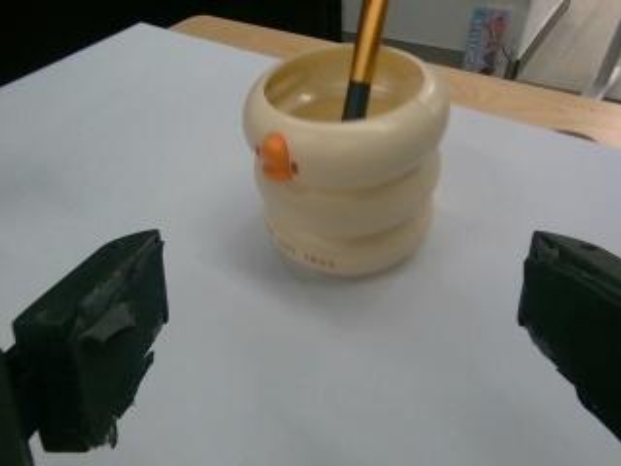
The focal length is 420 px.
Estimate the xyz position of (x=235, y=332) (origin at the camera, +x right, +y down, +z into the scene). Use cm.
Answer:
(-4.0, 5.4, 22.7)

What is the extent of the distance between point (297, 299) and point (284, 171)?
82mm

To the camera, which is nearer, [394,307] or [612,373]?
[612,373]

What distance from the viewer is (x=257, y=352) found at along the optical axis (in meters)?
0.218

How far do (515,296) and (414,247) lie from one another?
5.8cm

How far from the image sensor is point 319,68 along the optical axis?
0.241m

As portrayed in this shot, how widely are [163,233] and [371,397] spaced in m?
0.173

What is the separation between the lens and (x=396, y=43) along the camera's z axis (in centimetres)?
172.4

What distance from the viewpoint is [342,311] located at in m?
0.231

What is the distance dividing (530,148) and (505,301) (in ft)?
0.470

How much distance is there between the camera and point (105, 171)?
0.343 meters

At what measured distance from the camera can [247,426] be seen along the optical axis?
0.634ft

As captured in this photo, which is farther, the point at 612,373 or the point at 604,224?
the point at 604,224

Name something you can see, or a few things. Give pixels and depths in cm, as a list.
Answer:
- cup [346,166]: 18.1 cm
- brush handle [363,59]: 19.7 cm

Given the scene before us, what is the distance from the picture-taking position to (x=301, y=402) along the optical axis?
0.199 m

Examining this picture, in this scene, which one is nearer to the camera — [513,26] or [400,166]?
[400,166]

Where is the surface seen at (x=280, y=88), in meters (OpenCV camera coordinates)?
(-0.017, -0.080, 0.233)

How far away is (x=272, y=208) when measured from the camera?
0.224 m
